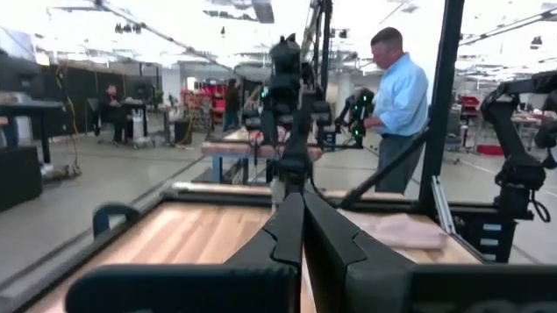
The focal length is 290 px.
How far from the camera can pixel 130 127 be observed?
4861 mm

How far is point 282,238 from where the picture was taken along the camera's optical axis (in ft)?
0.227

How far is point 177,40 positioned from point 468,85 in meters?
5.038

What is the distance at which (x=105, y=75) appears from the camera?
4637 mm

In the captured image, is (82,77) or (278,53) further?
(82,77)

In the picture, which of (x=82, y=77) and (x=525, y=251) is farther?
(x=82, y=77)

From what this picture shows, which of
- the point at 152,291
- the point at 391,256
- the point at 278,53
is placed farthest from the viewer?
the point at 278,53

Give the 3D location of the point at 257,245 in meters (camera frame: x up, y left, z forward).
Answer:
(-0.021, 0.005, 0.065)

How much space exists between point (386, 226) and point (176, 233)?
468 millimetres

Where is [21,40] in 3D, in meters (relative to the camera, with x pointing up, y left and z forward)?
(1.673, 3.712, 4.119)

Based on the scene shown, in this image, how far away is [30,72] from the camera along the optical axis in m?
3.575

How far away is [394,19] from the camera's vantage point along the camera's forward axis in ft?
14.896

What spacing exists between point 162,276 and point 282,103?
0.556 metres

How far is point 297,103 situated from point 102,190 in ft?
10.756

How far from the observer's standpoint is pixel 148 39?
15.695ft

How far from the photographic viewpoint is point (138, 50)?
15.854 feet

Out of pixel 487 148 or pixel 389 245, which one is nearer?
pixel 389 245

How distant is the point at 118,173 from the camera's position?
12.362ft

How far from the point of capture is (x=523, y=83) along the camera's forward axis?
0.771m

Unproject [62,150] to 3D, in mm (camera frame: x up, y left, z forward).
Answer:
(93, 3266, 4289)

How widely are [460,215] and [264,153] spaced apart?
1.216 metres

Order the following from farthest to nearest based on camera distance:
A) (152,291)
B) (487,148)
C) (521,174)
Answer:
(487,148) > (521,174) > (152,291)

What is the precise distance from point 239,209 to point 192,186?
20.9cm
